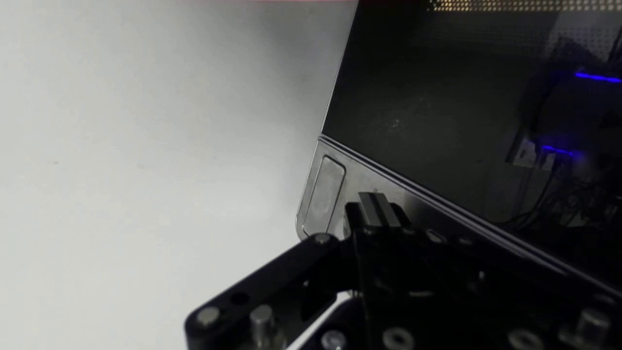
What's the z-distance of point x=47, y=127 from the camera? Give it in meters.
Depth: 0.169 m.
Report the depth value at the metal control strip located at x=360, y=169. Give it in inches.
7.9 in or so.
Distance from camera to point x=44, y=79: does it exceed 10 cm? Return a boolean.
True
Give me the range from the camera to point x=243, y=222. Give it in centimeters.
It's roughly 24.7 cm from the lens.
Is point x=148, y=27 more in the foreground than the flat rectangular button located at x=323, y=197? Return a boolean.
True
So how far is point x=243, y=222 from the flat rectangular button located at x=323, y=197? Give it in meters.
Roughly 0.064 m in a straight line.
